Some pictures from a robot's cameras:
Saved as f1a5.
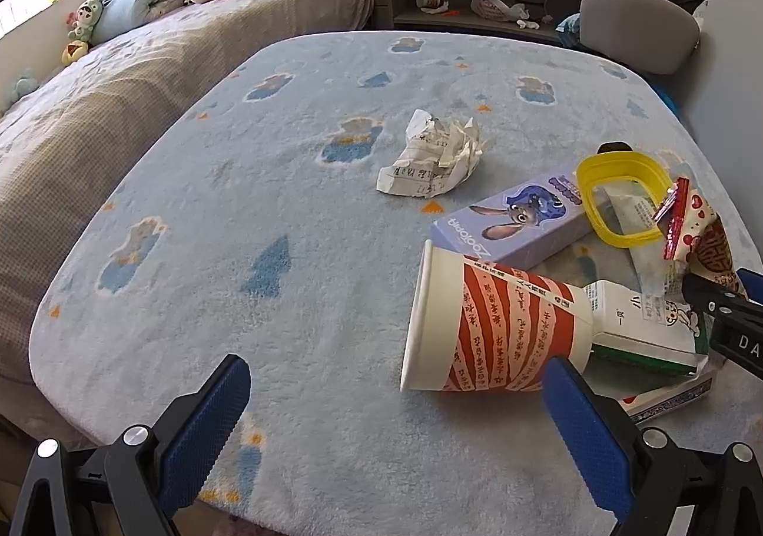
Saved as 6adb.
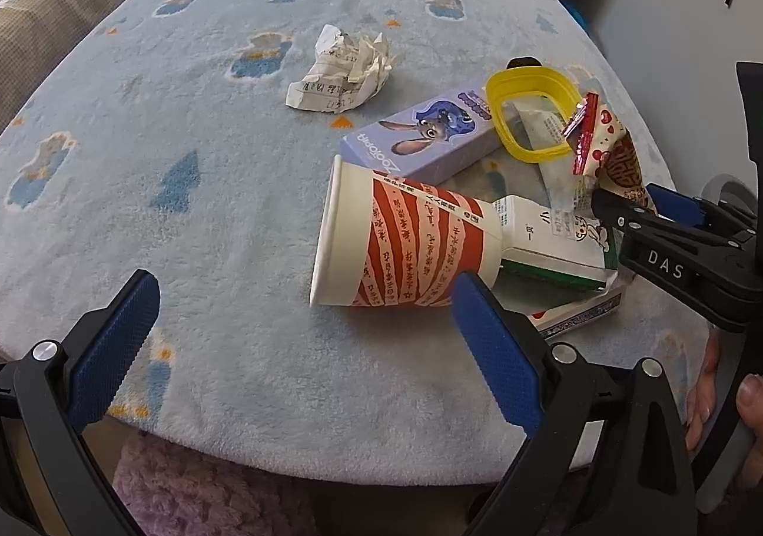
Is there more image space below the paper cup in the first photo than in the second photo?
No
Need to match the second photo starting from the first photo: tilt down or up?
Down
